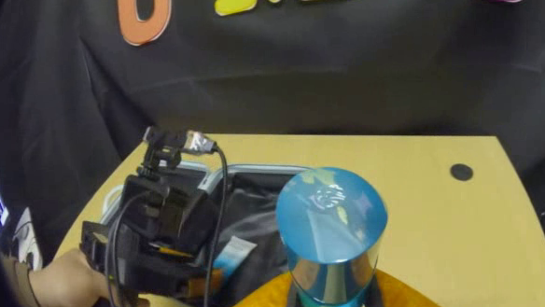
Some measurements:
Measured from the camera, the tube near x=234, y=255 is 18.4 in away.
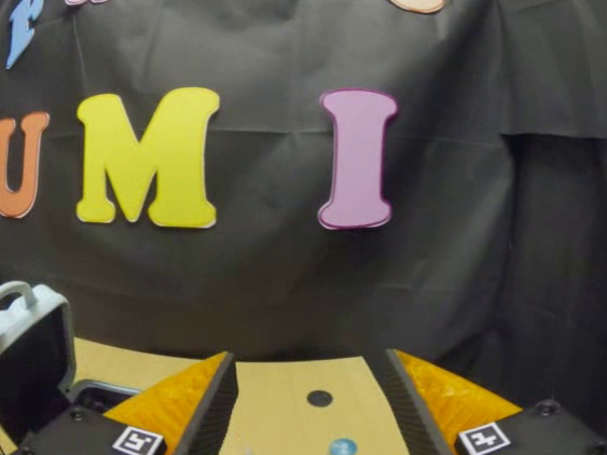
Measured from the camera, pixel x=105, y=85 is 25.1 in away.
